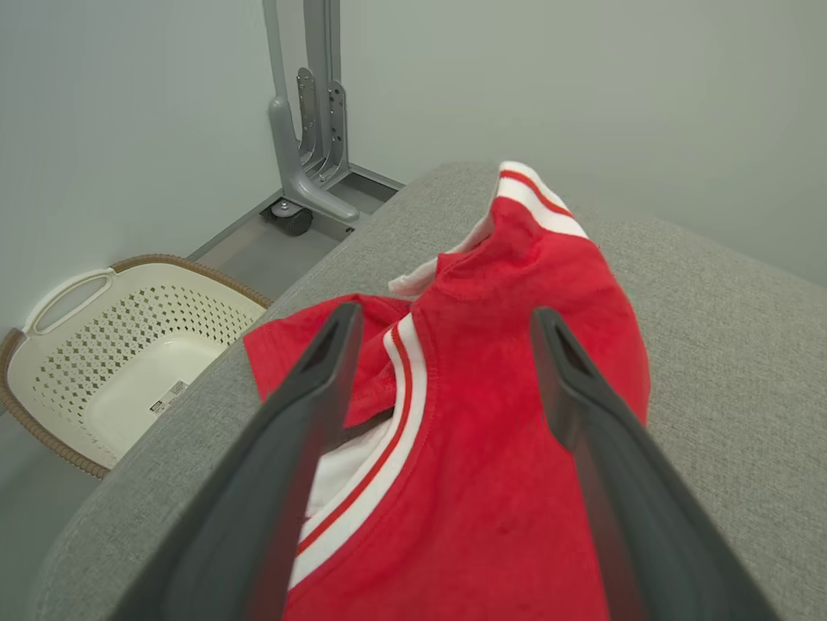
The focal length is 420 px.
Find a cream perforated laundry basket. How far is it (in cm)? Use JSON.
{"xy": [114, 362], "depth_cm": 53.4}
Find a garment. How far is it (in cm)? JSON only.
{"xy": [477, 379], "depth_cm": 17.0}
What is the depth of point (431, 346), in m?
0.161
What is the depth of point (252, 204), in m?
0.689
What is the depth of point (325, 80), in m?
0.615
